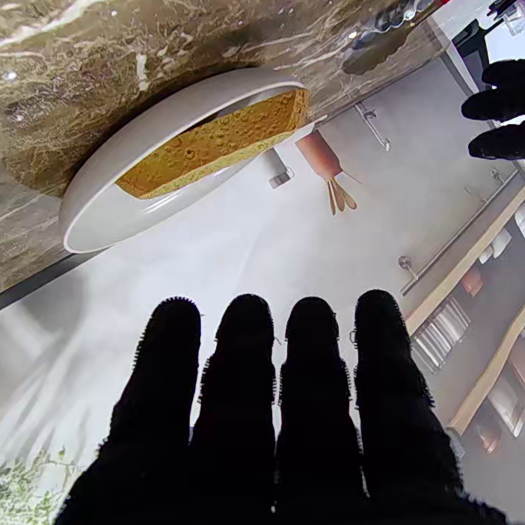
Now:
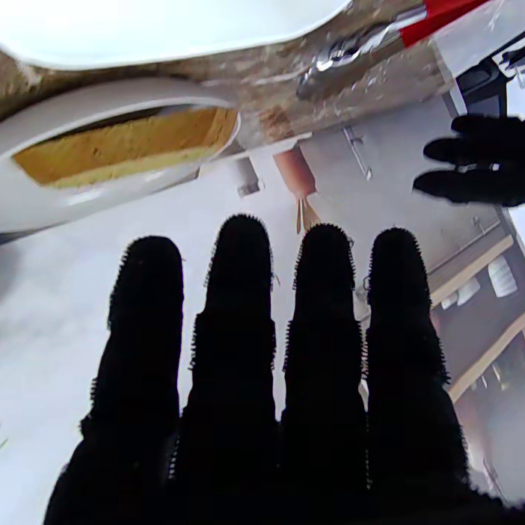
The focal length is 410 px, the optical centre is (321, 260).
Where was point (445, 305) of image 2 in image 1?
[483, 260]
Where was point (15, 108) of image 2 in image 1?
[122, 120]
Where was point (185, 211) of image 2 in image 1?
[226, 211]
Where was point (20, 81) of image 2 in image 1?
[132, 90]
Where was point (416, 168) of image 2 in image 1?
[431, 132]
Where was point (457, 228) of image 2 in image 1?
[479, 183]
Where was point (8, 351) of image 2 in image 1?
[93, 373]
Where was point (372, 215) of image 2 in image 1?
[401, 185]
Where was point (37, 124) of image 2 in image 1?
[155, 129]
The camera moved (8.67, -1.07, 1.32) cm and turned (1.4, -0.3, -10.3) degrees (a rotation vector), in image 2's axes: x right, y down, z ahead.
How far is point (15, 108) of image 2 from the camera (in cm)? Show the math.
Same point in image 1: (122, 120)
Lens distortion: small
Without the rotation = (122, 120) rotated by (-1.4, 0.3, 10.3) degrees = (153, 99)
Shift in x = 153 - 15 = 138 px
Pixels from centre = 153 - 321 = -168 px
Depth = (focal length × move right - pixels from centre × move ahead) / shift = (410 × 8.67 - (-168) × 1.32) / 138 = (3554.7 - (-221.76)) / 138 = 3776.46 / 138 = 27.4 cm
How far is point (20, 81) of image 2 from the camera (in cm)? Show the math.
Same point in image 1: (132, 90)
Lens distortion: small
Without the rotation = (132, 90) rotated by (-1.4, 0.3, 10.3) degrees = (169, 72)
Shift in x = 169 - 20 = 149 px
Pixels from centre = 169 - 321 = -152 px
Depth = (focal length × move right - pixels from centre × move ahead) / shift = (410 × 8.67 - (-152) × 1.32) / 149 = (3554.7 - (-200.64)) / 149 = 3755.34 / 149 = 25.2 cm
